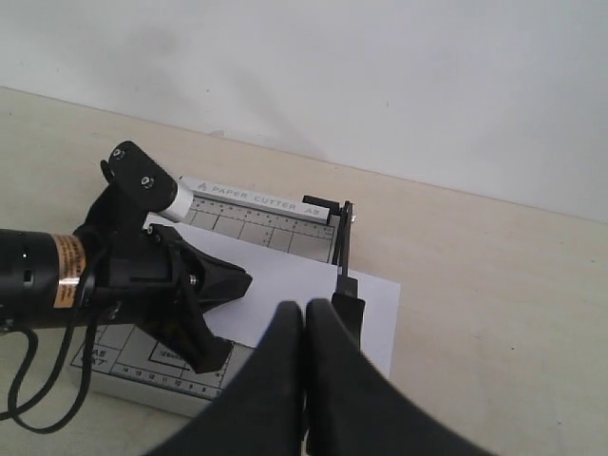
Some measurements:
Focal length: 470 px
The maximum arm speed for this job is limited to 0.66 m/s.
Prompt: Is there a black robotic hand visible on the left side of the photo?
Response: Yes, a black robotic hand is visible on the left side.

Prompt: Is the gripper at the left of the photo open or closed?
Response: It appears to be partly open.

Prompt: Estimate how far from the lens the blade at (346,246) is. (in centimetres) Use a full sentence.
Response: The range from the camera to the blade at (346,246) is 39.4 cm.

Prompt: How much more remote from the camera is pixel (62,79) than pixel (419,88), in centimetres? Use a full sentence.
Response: Pixel (62,79) sits deeper in the scene than pixel (419,88), by 12.3 cm.

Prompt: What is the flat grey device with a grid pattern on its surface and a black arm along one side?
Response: It is a paper cutter.

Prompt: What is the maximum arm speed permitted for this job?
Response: 0.66 m/s

